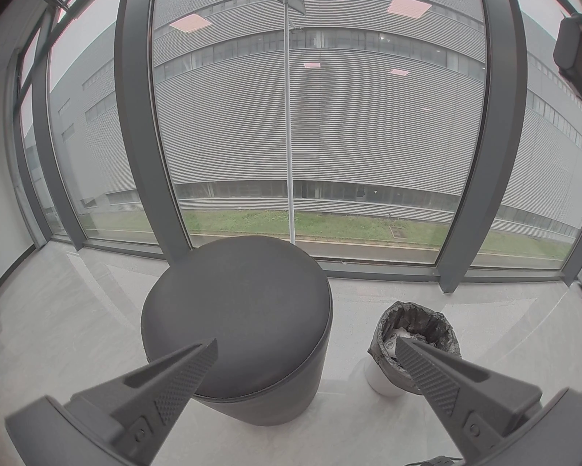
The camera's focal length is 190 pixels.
**What is the depth value of the spot at pixel <357, 75>?
[a] 0.34 m
[b] 0.54 m
[c] 1.32 m
[d] 0.85 m**
b

**How far away from the viewer does the spot at pixel <321, 99> sit?
[a] 0.61 m
[b] 1.07 m**
a

**I want to know how far the spot at pixel <319, 128> is from the camera.
[a] 0.66 m
[b] 1.06 m**
a

**Which object has the greater depth, the spot at pixel <420, 213> or the spot at pixel <430, 114>?
[a] the spot at pixel <430, 114>
[b] the spot at pixel <420, 213>**
b

**Range to the spot at pixel <357, 153>?
[a] 0.68 m
[b] 0.35 m**
a

**depth from camera for the spot at pixel <413, 173>
[a] 0.40 m
[b] 0.14 m
[c] 0.67 m
[d] 0.24 m**
c

